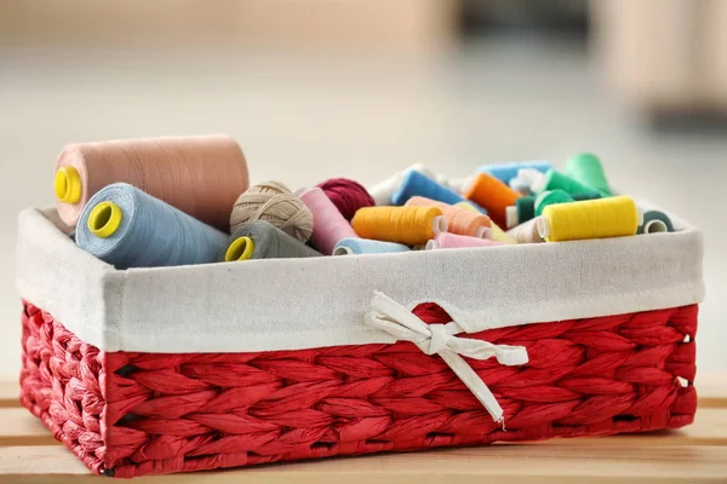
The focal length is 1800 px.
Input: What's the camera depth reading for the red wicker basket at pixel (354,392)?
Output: It's about 941 mm away.
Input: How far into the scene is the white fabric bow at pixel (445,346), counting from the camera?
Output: 942 mm from the camera.
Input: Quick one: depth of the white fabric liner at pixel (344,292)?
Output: That's 927 mm.
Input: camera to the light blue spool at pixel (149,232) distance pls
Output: 939 mm or so.
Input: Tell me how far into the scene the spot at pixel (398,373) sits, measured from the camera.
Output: Estimated at 950 mm.
